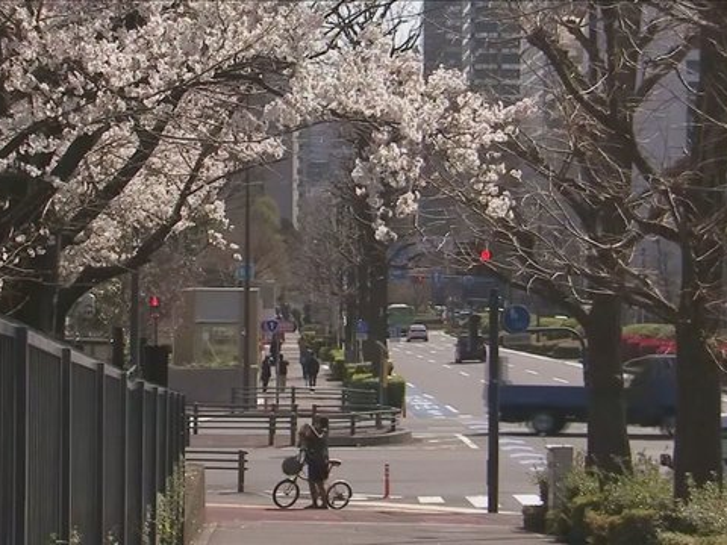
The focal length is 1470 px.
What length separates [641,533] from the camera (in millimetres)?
14849

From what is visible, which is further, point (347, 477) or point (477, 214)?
point (347, 477)

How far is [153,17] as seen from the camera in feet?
34.3

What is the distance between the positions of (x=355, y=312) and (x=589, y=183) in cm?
5495

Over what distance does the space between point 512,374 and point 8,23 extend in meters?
56.9

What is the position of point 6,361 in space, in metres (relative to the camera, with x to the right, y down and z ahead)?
(-1.48, 0.37, 6.09)

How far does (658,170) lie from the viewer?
14.7 m

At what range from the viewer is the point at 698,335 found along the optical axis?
568 inches

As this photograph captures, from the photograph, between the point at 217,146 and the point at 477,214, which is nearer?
the point at 217,146

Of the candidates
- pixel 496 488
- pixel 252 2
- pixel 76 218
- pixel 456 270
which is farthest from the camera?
pixel 496 488

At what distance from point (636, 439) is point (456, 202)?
26.1 meters

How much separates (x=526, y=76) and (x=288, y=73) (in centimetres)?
878

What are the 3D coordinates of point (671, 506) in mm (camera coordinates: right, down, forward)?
(3056, 2320, 14640)

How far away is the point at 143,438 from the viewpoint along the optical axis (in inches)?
494

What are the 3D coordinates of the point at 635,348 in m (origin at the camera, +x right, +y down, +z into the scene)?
(11.24, 3.16, 61.02)

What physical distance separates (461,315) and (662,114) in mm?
37558

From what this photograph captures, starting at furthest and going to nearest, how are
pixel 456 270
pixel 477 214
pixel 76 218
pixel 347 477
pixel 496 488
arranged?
pixel 347 477 > pixel 496 488 > pixel 456 270 > pixel 477 214 > pixel 76 218

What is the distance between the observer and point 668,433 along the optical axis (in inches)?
1714

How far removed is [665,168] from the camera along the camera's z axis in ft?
52.9

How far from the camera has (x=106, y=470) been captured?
9.86m

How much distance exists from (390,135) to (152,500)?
3982mm

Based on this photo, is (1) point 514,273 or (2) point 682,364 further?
(1) point 514,273

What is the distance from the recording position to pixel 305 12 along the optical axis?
11.2 metres
